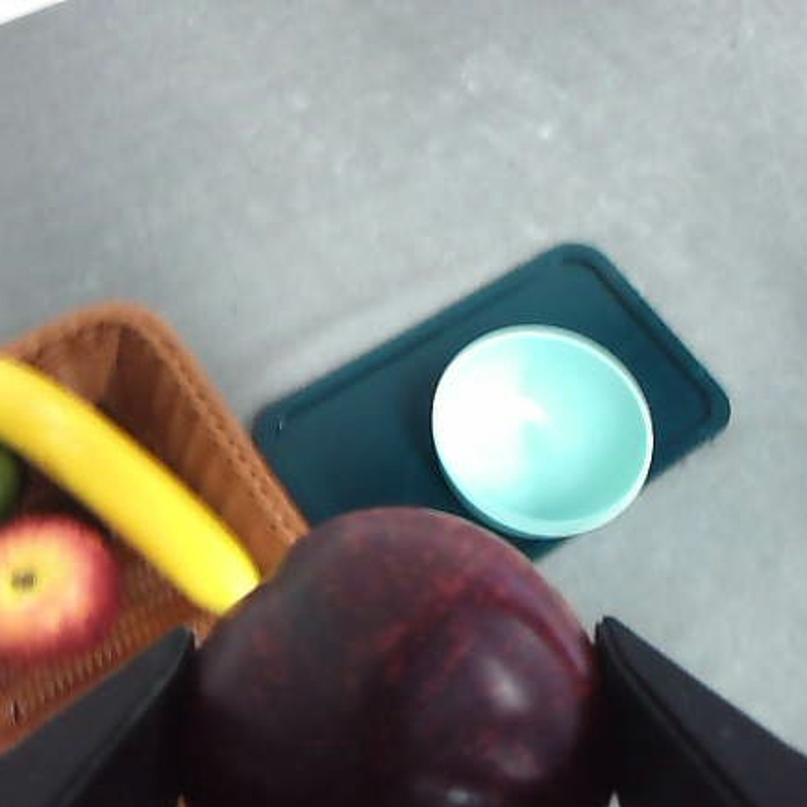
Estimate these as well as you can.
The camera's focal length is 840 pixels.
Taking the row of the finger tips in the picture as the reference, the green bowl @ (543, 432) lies above it.
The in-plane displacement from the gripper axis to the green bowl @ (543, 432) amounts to 8.6 centimeters to the right and 9.9 centimeters down.
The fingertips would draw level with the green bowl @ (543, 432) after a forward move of 37.2 centimeters.
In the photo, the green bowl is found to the right of the gripper.
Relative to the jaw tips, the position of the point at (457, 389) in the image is higher.
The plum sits 9.3 centimeters from the camera.
